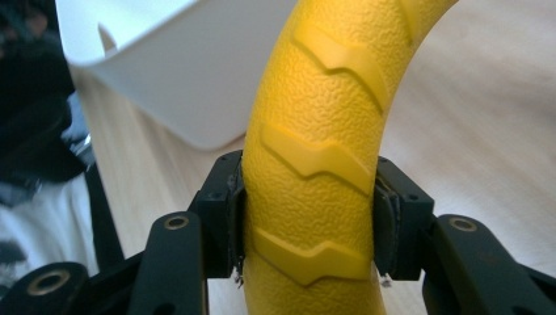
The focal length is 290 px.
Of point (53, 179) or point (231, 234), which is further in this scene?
point (53, 179)

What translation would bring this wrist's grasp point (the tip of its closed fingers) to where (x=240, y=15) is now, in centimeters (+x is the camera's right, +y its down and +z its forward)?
(-3.2, -9.7, 6.8)

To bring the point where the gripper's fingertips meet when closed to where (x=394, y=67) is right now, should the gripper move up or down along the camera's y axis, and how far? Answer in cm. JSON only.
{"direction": "up", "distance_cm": 2.9}

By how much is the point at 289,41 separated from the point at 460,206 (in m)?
0.194

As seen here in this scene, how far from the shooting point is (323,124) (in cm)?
6.8

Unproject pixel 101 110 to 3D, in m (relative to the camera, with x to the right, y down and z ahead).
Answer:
(-0.240, -0.063, 0.387)

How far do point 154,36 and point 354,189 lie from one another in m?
0.152

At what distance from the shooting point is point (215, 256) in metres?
0.074

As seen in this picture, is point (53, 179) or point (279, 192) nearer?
point (279, 192)

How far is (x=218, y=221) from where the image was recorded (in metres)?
0.072

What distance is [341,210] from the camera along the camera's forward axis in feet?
0.235

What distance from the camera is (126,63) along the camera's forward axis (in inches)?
6.69

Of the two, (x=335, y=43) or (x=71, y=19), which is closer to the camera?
(x=335, y=43)

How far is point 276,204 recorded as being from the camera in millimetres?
73

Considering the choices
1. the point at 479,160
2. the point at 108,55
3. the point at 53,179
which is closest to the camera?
the point at 108,55

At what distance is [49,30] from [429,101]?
38.3 cm

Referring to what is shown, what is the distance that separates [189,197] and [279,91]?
0.236 metres

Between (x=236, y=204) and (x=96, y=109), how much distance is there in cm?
40.3

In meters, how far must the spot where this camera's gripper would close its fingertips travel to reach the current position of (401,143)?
0.155

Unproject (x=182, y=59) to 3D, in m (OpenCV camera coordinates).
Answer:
(-0.062, -0.064, 0.186)

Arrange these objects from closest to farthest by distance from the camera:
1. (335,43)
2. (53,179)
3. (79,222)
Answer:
(335,43) → (79,222) → (53,179)

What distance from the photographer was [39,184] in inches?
16.59

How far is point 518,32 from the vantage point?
0.240 m

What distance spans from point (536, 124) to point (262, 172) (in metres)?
0.237

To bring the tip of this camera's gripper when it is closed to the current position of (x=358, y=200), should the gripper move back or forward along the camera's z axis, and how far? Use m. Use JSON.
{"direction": "back", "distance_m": 0.039}

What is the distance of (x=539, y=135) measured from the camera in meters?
0.204

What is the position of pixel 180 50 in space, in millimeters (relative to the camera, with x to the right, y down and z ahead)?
(-61, -67, 179)
